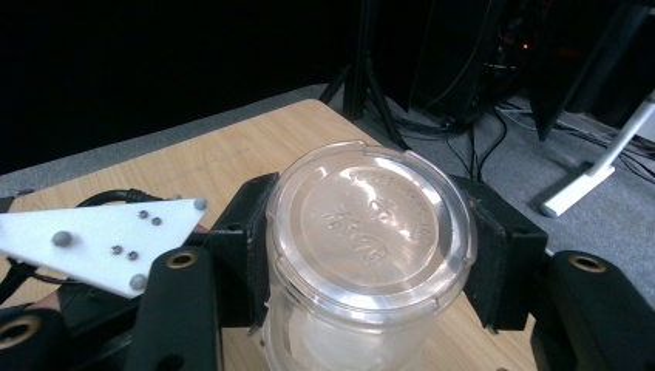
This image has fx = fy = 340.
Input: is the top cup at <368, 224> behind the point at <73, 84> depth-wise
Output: no
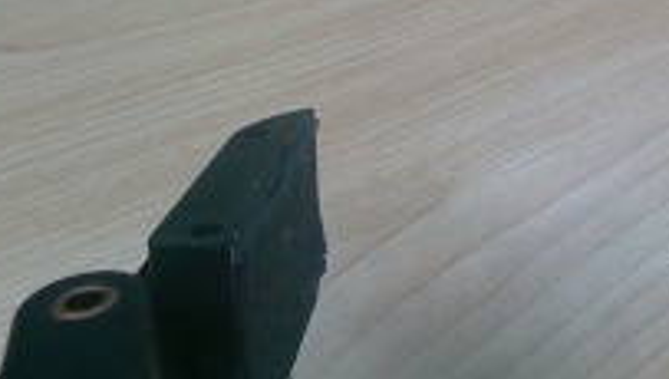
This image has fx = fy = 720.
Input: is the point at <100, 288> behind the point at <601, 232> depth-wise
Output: no
